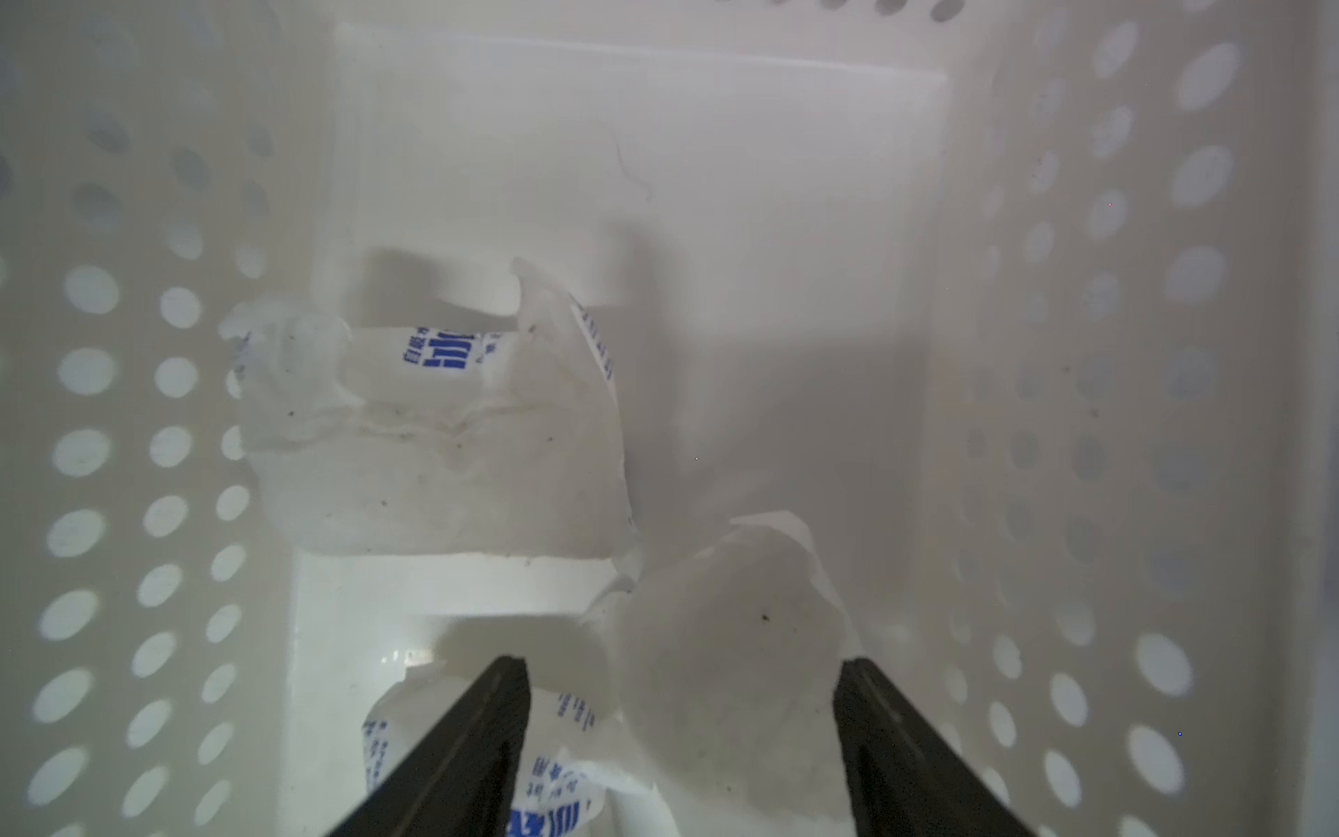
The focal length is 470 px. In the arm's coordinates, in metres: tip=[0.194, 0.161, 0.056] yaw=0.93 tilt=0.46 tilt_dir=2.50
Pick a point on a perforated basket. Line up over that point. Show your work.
Perforated basket: pixel (941, 245)
Spot straight below the gripper: (677, 594)
Gap right in the picture ≈ 0.077 m
Gap up in the picture ≈ 0.099 m
Picture right, in the arm's axes = (cos(yaw), sin(yaw)) = (cos(0.93), sin(0.93)) = (0.598, 0.802)
Picture up, in the arm's axes = (-sin(yaw), cos(yaw)) = (-0.802, 0.598)
Move = gap right * picture right + gap up * picture up = 0.077 * (0.598, 0.802) + 0.099 * (-0.802, 0.598) = (-0.033, 0.121) m
Goal = tip + move = (0.194, 0.161) + (-0.033, 0.121) = (0.161, 0.282) m
Length of the move = sqrt((-0.033)^2 + 0.121^2) = 0.125 m
Lined up to begin with (within 0.02 m)? 0.125 >= 0.02, so no
